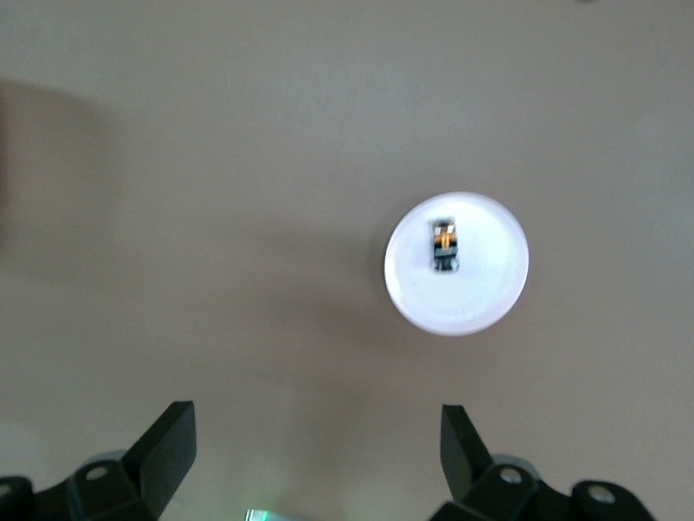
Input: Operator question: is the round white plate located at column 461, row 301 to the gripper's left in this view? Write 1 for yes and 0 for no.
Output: 0
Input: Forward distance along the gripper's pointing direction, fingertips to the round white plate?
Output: 15.8 inches
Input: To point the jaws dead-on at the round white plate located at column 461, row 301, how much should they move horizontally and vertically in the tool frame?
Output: right by 6.5 inches and down by 1.6 inches
